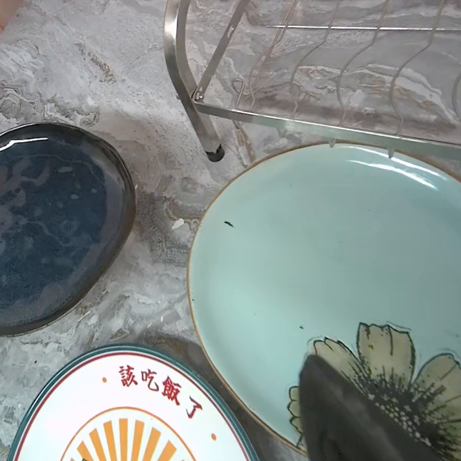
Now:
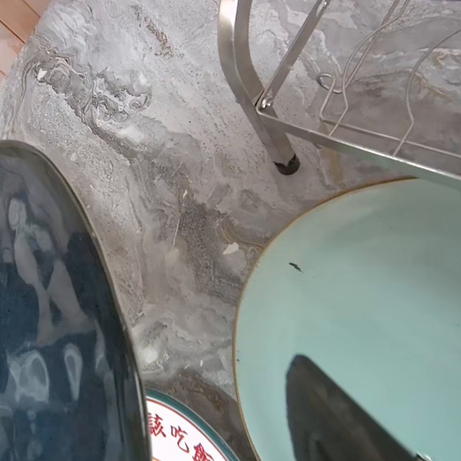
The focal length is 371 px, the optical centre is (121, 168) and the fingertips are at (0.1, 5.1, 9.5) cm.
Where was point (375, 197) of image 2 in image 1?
[280, 162]
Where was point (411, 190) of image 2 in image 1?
[302, 155]
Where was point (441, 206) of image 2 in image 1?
[323, 164]
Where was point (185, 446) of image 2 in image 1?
[155, 385]
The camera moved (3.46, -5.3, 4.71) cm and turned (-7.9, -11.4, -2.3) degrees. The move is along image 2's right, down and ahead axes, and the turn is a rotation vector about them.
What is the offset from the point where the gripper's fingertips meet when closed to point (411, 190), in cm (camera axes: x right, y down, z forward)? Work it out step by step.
Same point in image 1: (302, 155)
Lens distortion: small
With the camera's turn undone = (302, 155) rotated by (7.9, 11.4, 2.3) degrees = (410, 108)
Shift in y = 108 - 190 = -82 px
Pixels from centre = 108 - 168 = -60 px
Depth = (focal length · move down - pixels from centre · move ahead) / shift = (371 · (-5.3) - (-60) · 4.71) / (-82) = (-1966.3 - (-282.6)) / (-82) = -1683.7 / (-82) = 20.5 cm
Right of the camera ≈ 16.1 cm
Down from the camera ≈ 1.1 cm
Offset = (right, down, depth) - fingertips = (16.1, 1.1, 20.5) - (0.1, 5.1, 9.5) = (16.0, -4.0, 11.0) cm
Between the fingers? no
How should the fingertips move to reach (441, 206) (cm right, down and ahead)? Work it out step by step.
Same point in image 1: (323, 164)
Lens distortion: small
With the camera's turn undone = (323, 164) rotated by (7.9, 11.4, 2.3) degrees = (436, 119)
Shift in y = 119 - 206 = -87 px
Pixels from centre = 119 - 168 = -49 px
Depth = (focal length · move down - pixels from centre · move ahead) / shift = (371 · (-5.3) - (-49) · 4.71) / (-87) = (-1966.3 - (-230.79)) / (-87) = -1735.51 / (-87) = 19.9 cm
Right of the camera ≈ 17.3 cm
Down from the camera ≈ 1.9 cm
Offset = (right, down, depth) - fingertips = (17.3, 1.9, 19.9) - (0.1, 5.1, 9.5) = (17.2, -3.2, 10.4) cm
Between the fingers? no
